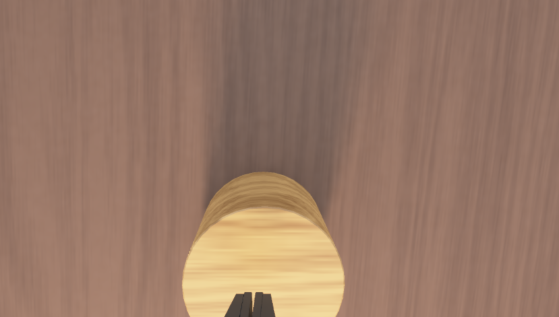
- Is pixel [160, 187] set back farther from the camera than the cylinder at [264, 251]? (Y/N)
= Y
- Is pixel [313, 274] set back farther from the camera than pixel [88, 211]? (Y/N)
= N
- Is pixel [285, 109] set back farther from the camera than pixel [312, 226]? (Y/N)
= Y
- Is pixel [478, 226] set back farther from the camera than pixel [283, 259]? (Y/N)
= Y
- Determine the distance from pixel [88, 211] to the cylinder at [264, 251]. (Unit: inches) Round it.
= 4
